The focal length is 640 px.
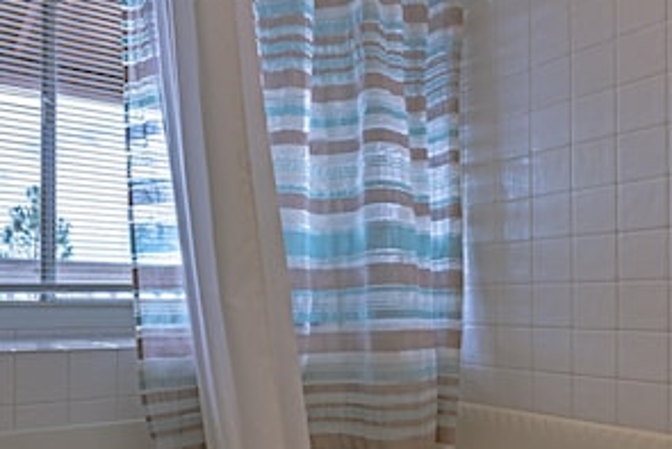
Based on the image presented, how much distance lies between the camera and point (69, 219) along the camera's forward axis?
181 centimetres

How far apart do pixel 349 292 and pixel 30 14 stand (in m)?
1.24

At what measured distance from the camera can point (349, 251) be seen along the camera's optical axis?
139 cm

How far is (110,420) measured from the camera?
4.35 ft

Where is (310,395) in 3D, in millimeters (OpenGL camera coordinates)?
(-59, -371, -1346)

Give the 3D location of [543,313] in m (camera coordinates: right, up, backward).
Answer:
(0.48, -0.22, -1.55)

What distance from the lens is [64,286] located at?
69.7 inches

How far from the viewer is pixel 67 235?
1.80 meters

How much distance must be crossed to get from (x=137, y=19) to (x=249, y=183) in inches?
16.1

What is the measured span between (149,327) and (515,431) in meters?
0.90

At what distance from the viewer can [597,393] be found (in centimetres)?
142

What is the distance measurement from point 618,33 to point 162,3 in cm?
95

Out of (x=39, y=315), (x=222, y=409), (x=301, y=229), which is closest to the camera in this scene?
(x=222, y=409)

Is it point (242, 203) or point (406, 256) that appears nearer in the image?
point (242, 203)

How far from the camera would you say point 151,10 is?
123 centimetres

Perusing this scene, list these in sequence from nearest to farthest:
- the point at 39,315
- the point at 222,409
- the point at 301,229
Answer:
the point at 222,409 < the point at 301,229 < the point at 39,315

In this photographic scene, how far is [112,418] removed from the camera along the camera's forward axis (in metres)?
1.33

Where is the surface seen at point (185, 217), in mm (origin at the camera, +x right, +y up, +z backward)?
(-275, 9, -1130)

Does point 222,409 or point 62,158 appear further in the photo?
point 62,158

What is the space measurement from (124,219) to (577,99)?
4.16 feet

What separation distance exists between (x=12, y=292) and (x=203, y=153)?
93 centimetres

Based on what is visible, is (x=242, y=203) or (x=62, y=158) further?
(x=62, y=158)

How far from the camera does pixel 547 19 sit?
1.61 m
